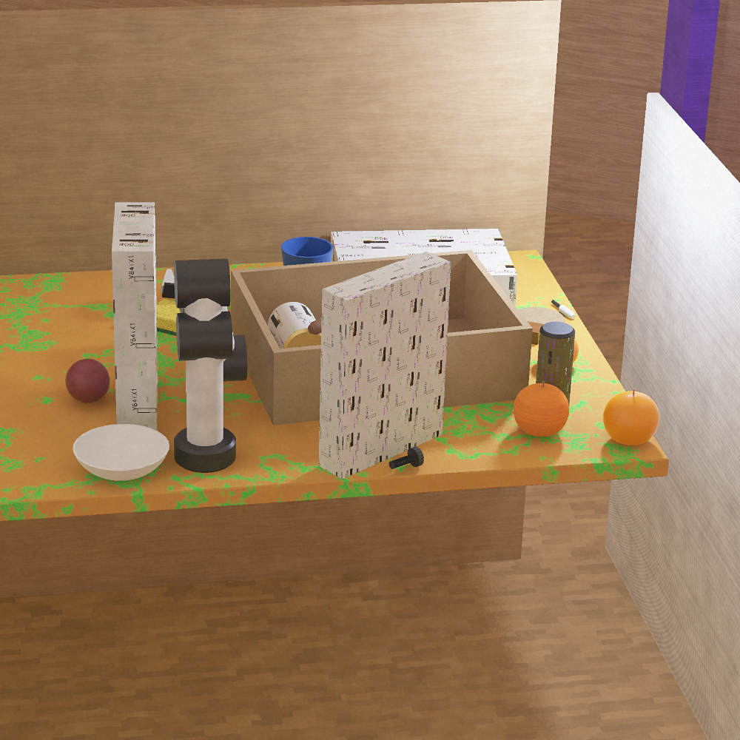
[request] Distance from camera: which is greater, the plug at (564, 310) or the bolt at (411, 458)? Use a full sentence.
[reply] In this photo, of the plug at (564, 310) and the bolt at (411, 458), the more distant one is the plug.
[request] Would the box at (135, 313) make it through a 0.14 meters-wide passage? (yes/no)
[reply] Yes
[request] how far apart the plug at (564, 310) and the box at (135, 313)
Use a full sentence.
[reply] The distance separating the plug at (564, 310) and the box at (135, 313) is roughly 0.82 meters.
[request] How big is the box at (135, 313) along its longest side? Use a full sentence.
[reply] At its longest, the box at (135, 313) measures roughly 0.33 meters.
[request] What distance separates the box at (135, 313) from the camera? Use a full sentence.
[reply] The camera sees the box at (135, 313) at a depth of 3.00 meters.
